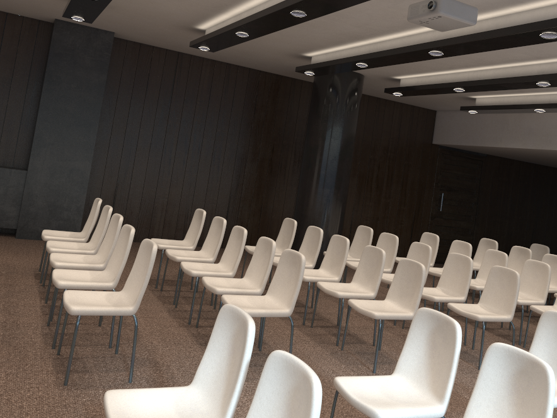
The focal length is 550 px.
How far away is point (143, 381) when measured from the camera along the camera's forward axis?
13.0ft

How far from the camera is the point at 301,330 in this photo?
5.68 meters

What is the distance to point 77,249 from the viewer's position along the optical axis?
219 inches

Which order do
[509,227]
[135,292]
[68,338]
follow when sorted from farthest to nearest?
[509,227] → [68,338] → [135,292]

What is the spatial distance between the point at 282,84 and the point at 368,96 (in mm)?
1882

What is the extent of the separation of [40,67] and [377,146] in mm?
6264

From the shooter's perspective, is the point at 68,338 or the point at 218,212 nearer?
the point at 68,338

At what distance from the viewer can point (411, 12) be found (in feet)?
13.5

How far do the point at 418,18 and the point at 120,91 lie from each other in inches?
225

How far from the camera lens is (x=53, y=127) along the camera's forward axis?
7.81 m

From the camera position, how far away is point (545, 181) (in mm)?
13089

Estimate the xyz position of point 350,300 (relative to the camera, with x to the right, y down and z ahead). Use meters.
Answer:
(0.65, 0.81, 5.16)

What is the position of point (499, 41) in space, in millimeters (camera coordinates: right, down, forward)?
(1925, -1444, 4640)

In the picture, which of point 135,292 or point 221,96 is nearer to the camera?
point 135,292

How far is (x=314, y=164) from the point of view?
8439 millimetres

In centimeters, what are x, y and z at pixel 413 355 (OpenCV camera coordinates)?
(78, 83, 336)

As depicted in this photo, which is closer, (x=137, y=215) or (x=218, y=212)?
(x=137, y=215)

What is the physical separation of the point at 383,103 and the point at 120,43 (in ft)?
17.0

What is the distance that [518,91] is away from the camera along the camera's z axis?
7948 millimetres

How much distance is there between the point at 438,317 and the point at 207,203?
6.57 metres

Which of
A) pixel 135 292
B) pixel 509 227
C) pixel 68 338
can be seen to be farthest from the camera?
pixel 509 227

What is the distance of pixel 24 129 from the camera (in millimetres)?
8003

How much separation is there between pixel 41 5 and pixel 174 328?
4.59 metres
